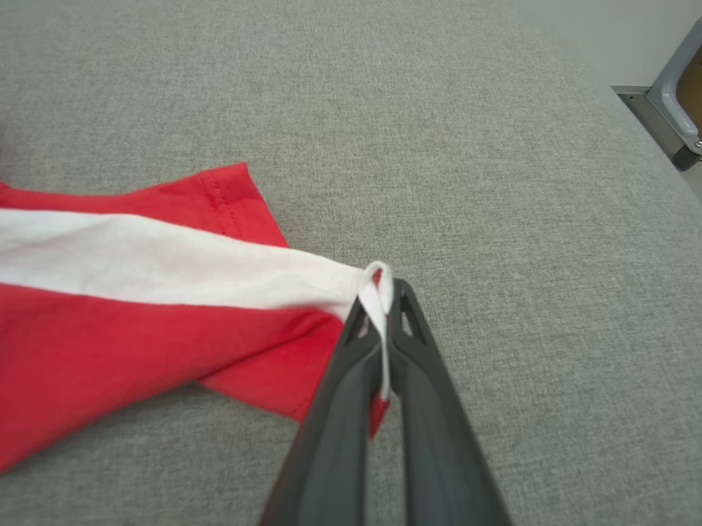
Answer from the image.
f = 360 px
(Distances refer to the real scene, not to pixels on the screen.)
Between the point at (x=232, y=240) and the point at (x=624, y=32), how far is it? The distance of the point at (x=624, y=32) from the point at (x=232, y=240) is about 0.891 m.
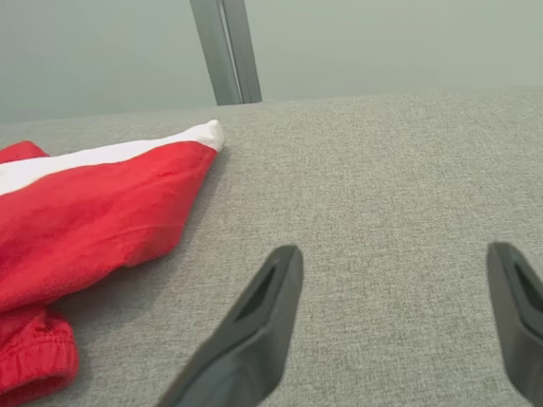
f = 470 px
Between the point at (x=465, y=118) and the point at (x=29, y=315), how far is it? The distance of the point at (x=29, y=315) from the point at (x=465, y=118) is about 0.319 m.
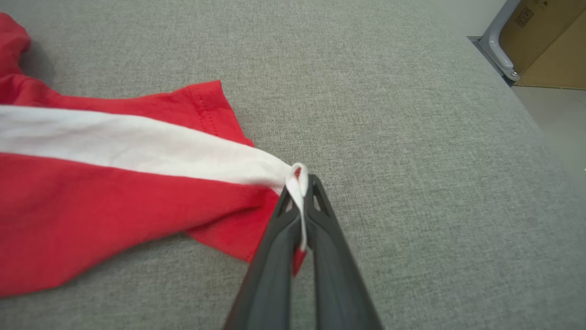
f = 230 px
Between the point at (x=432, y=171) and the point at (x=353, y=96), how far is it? The distance of the point at (x=353, y=96) from the point at (x=432, y=171) is about 0.067 m.
